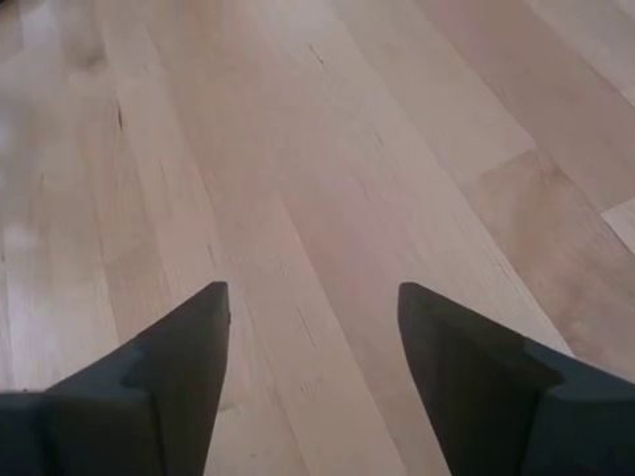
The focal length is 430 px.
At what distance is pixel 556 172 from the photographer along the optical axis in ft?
0.752

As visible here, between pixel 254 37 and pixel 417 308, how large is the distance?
29.2 cm

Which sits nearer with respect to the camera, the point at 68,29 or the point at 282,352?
the point at 282,352

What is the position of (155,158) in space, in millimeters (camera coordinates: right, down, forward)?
(-122, -60, 313)

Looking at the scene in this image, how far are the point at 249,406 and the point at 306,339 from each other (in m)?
0.048

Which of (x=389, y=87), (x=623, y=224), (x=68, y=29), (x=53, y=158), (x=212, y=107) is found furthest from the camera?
(x=68, y=29)

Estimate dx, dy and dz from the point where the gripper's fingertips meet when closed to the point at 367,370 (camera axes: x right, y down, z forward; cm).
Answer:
(2.4, 4.9, 11.2)

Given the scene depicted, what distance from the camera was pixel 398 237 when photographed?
0.241 metres

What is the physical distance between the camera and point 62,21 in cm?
41.5

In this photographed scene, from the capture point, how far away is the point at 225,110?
309mm

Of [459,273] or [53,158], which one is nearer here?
[459,273]

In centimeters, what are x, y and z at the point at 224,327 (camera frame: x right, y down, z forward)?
(-2.1, 2.0, 9.4)

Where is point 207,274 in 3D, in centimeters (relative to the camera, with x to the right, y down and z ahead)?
(-7.0, 2.3, 26.7)

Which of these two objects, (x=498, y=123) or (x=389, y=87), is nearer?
(x=498, y=123)

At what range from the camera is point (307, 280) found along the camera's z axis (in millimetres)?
247

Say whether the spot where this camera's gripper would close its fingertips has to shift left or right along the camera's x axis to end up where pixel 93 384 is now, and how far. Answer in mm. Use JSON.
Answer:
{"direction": "left", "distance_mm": 31}

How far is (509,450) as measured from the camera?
0.069m

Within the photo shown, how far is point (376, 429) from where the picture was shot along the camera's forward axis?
21.2 centimetres

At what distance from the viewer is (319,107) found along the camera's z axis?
0.286 metres

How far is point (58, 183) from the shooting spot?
1.103 ft

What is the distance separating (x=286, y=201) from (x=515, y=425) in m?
0.213

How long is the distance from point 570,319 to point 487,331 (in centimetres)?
15.0

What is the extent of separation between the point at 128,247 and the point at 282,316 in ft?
0.421

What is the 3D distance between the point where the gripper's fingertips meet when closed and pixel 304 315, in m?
0.134

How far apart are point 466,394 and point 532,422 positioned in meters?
0.016

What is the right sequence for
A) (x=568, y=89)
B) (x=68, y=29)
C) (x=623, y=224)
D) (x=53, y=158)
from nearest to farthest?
1. (x=623, y=224)
2. (x=568, y=89)
3. (x=53, y=158)
4. (x=68, y=29)

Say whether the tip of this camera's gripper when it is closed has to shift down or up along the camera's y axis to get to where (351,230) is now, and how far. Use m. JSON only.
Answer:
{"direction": "up", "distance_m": 0.023}
